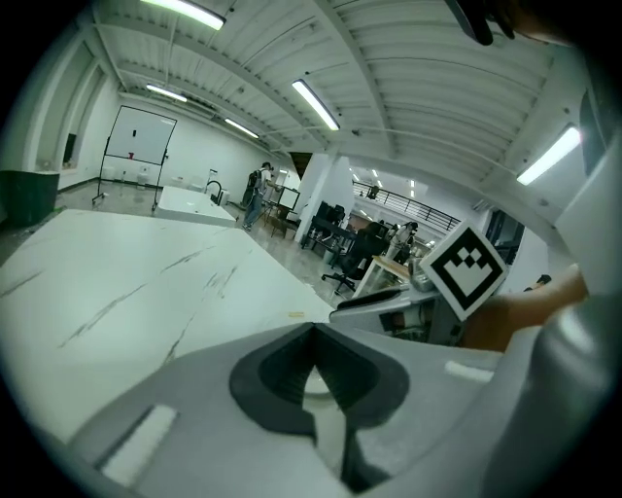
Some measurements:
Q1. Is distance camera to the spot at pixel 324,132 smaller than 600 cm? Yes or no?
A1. yes

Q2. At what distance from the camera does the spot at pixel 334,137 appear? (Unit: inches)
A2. 125.8 in, roughly.

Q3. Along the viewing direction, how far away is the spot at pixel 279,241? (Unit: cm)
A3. Looks like 342.6 cm.

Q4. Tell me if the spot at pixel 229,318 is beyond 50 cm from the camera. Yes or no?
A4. no

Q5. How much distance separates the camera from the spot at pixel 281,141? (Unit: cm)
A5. Estimated at 408.4 cm.

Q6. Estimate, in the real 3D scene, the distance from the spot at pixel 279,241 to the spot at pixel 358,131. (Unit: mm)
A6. About 2813 mm.

